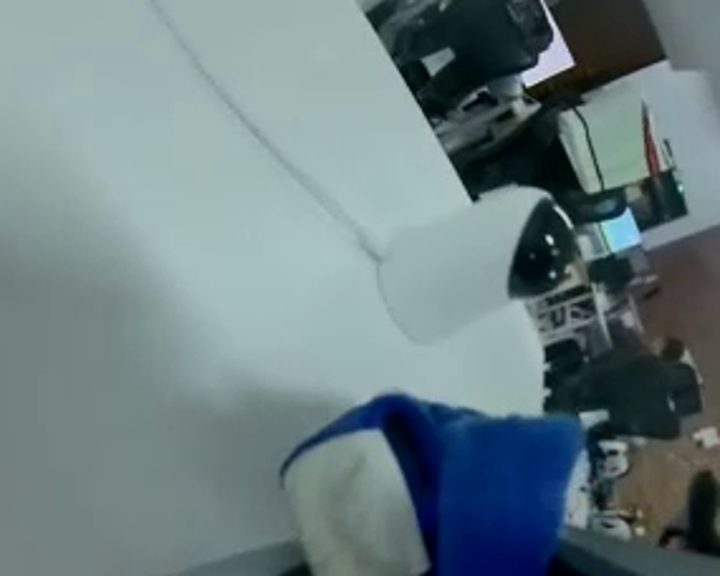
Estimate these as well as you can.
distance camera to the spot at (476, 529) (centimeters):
6.6
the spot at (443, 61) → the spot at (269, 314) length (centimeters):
199.0
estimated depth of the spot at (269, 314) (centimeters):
15.5
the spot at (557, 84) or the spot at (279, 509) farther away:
spot at (557, 84)
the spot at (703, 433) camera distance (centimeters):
343.4
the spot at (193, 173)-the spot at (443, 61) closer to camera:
spot at (193, 173)
